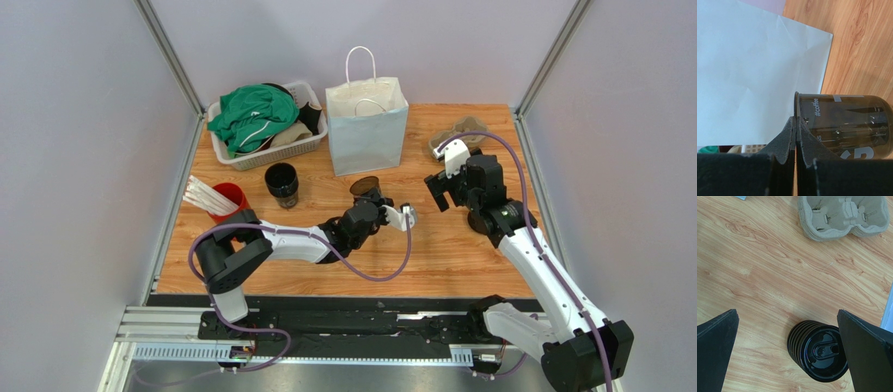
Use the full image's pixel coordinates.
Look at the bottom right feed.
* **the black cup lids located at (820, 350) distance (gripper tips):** 172 millimetres
